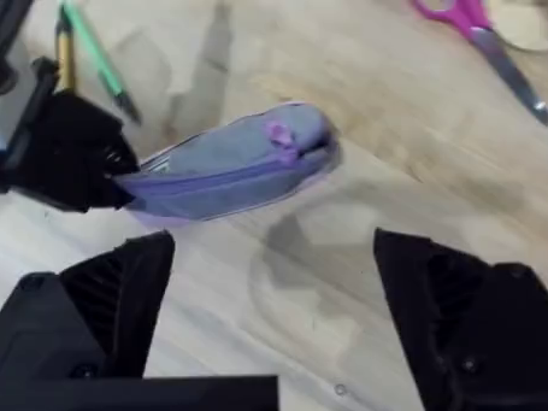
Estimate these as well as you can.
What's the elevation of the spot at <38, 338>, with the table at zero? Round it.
37 cm
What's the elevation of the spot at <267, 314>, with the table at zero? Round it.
0 cm
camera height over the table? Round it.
46 cm
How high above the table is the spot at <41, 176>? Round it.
15 cm
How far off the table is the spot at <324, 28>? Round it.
0 cm
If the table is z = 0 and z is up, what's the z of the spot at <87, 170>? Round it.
12 cm
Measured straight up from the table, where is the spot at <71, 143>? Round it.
13 cm
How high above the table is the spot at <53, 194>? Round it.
14 cm
